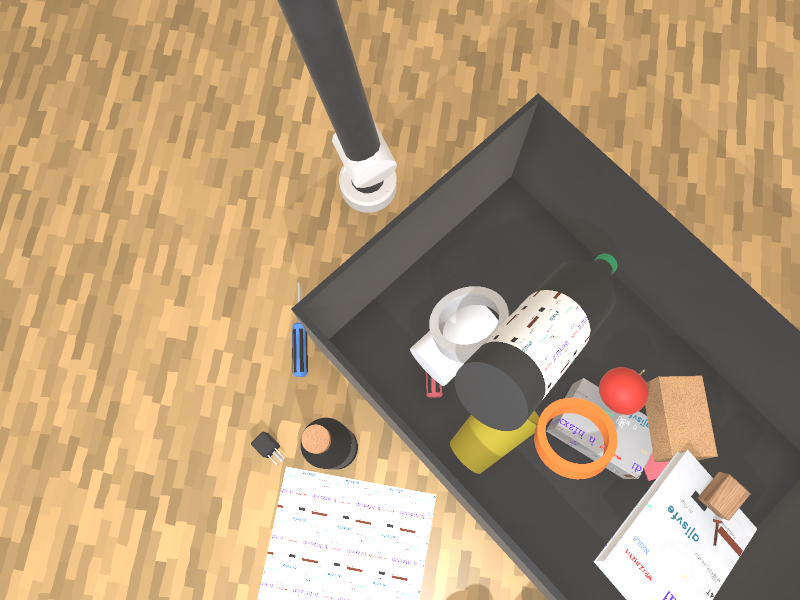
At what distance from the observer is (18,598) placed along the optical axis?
0.907m

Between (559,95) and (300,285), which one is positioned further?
(559,95)

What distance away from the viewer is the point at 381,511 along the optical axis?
3.055ft

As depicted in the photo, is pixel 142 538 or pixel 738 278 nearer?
pixel 738 278

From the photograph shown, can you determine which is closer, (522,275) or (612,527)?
(612,527)

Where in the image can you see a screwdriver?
[299,346]

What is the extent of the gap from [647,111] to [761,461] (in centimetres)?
54.7

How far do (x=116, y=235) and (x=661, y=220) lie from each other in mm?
769

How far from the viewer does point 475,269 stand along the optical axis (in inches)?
39.86

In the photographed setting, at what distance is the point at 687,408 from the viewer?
84.9 centimetres

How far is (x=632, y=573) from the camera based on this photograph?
73.9cm

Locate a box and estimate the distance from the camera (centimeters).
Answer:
(592, 437), 88.7 centimeters

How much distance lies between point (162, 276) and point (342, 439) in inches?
16.09

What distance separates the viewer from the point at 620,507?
0.928 meters

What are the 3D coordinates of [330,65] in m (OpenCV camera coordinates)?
(-0.068, -0.231, 0.674)

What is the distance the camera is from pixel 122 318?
39.39 inches

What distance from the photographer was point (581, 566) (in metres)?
0.910

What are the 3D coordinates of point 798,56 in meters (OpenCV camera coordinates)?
(0.640, -0.391, 1.100)

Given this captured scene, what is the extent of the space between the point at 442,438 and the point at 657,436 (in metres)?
0.281
